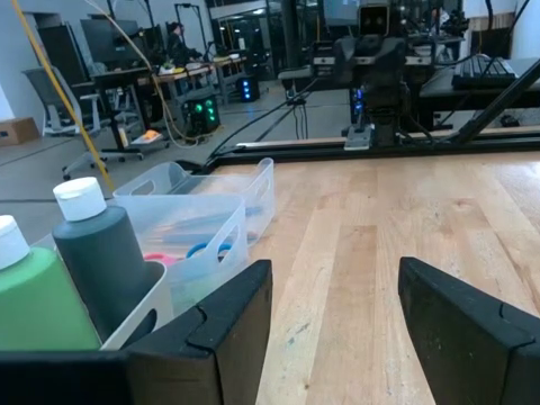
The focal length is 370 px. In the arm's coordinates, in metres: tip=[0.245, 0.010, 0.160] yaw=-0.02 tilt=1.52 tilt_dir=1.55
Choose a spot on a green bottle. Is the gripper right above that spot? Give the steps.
Green bottle: pixel (17, 296)
Where the gripper would land: below the image
Error right in the image ≈ -0.165 m
Error up in the image ≈ 0.065 m
Image right, in the arm's axes = (cos(yaw), sin(yaw)) = (cos(-0.02), sin(-0.02)) = (1.000, -0.020)
Image up, in the arm's axes = (-sin(yaw), cos(yaw)) = (0.020, 1.000)
Move = error right × image right + error up × image up = -0.165 × (1.000, -0.020) + 0.065 × (0.020, 1.000) = (-0.164, 0.068) m
Target = tip + move = (0.245, 0.010) + (-0.164, 0.068) = (0.081, 0.078) m
Distance to move = √((-0.164)² + 0.068²) = 0.178 m
Lined up (within 0.02 m)? 0.178 ≥ 0.02, so no
